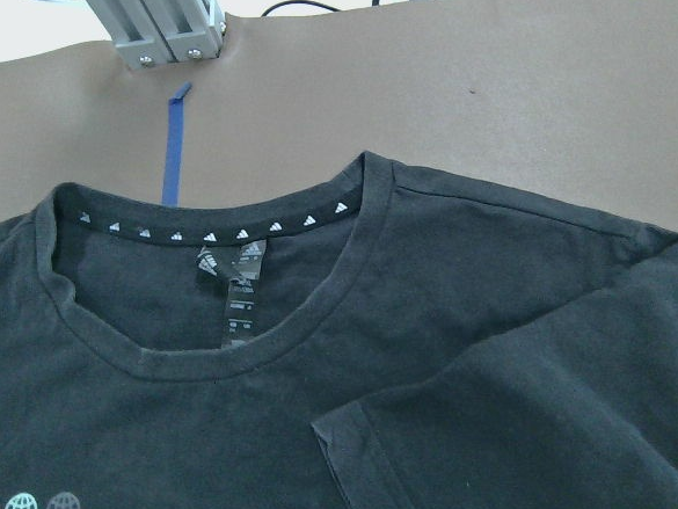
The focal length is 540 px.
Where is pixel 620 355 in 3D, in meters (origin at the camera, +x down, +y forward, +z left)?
(0.047, 0.253, -0.132)

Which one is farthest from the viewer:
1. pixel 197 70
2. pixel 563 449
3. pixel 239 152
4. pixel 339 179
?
pixel 197 70

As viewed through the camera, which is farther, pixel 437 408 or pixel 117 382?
pixel 117 382

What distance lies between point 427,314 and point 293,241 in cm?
8.3

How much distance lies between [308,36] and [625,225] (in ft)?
0.731

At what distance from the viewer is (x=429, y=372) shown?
0.263 meters

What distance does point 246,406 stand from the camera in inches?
10.53

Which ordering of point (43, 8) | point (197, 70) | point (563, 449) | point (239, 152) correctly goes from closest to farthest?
point (563, 449) < point (239, 152) < point (197, 70) < point (43, 8)

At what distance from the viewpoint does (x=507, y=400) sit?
25.4cm

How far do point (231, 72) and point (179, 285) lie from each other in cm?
14.7

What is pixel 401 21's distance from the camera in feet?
1.136

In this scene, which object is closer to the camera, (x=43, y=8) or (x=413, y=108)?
(x=413, y=108)

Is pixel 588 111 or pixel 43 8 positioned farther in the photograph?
pixel 43 8

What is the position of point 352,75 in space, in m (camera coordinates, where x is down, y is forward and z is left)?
(-0.112, 0.336, -0.009)

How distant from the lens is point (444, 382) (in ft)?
0.855

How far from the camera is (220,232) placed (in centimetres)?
30.4

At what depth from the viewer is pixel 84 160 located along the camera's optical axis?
13.37 inches

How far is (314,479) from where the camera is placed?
0.253 m

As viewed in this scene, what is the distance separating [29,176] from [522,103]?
30.9 cm

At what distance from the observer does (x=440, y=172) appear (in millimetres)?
298

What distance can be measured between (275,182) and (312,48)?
9.9cm

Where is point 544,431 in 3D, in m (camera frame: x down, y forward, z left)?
(0.081, 0.247, -0.094)

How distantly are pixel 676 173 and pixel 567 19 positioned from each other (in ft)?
0.387
